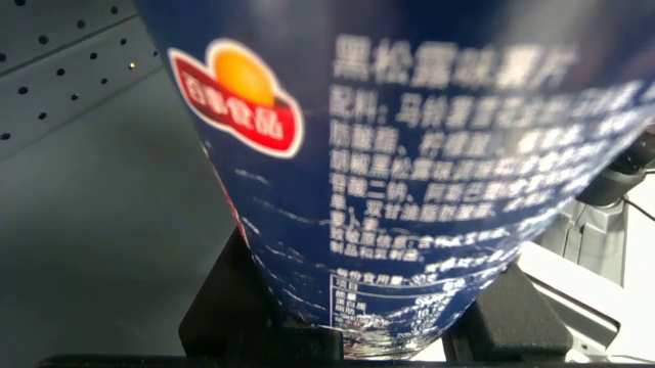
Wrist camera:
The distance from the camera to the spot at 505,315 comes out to 6 centimeters.
